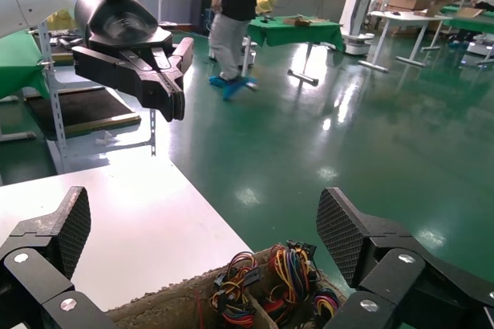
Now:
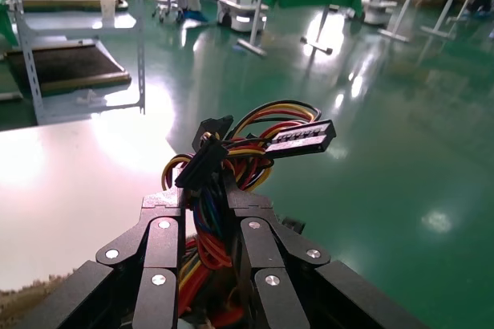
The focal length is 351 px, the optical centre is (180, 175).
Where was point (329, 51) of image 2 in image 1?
[315, 82]
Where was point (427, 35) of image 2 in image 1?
[403, 64]
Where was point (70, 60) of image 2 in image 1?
[84, 103]
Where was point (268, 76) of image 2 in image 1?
[260, 108]
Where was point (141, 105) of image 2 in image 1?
[152, 143]
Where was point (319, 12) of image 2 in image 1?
[304, 45]
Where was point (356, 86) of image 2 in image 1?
[341, 114]
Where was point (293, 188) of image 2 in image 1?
[292, 213]
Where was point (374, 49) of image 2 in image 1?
[356, 78]
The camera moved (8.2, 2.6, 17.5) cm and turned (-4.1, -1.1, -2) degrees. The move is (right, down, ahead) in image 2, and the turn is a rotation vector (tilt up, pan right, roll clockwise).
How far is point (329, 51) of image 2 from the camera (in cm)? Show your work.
In image 1: (315, 82)
Lens distortion: small
With the camera's turn undone = (315, 82) rotated by (4.1, 1.1, 2) degrees = (330, 59)
Disparity in y = 59 - 51 = 8 px, too small to triangulate
Estimated depth: about 375.1 cm
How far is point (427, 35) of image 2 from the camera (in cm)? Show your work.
In image 1: (403, 64)
Lens distortion: small
With the camera's turn undone = (403, 64) rotated by (4.1, 1.1, 2) degrees = (423, 42)
Disparity in y = 42 - 35 = 7 px, too small to triangulate
Estimated depth: about 438.1 cm
